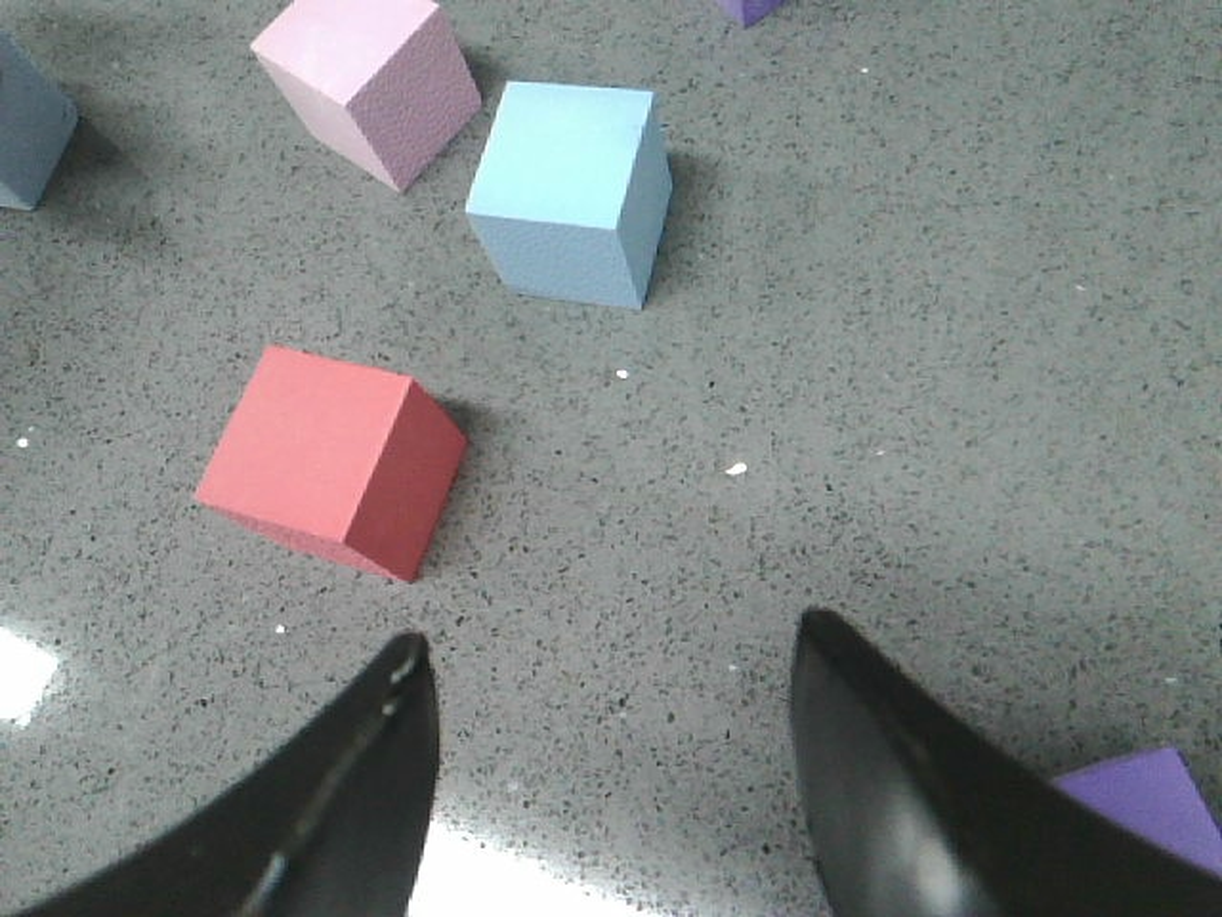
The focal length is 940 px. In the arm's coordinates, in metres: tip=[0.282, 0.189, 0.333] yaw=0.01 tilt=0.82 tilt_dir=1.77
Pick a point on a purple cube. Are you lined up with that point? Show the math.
Purple cube: at (1142, 791)
Spot straight below the gripper: (766, 814)
Error right in the image ≈ 0.098 m
Error up in the image ≈ -0.001 m
Image right, in the arm's axes = (cos(yaw), sin(yaw)) = (cos(0.01), sin(0.01)) = (1.000, 0.010)
Image up, in the arm's axes = (-sin(yaw), cos(yaw)) = (-0.010, 1.000)
Move = error right · image right + error up · image up = 0.098 · (1.000, 0.010) + (-0.001) · (-0.010, 1.000) = (0.098, 0.000) m
New position = tip + move = (0.282, 0.189) + (0.098, 0.000) = (0.380, 0.189) m
Distance to move = √(0.098² + 0.000²) = 0.098 m
Lined up (within 0.02 m)? 0.098 ≥ 0.02, so no
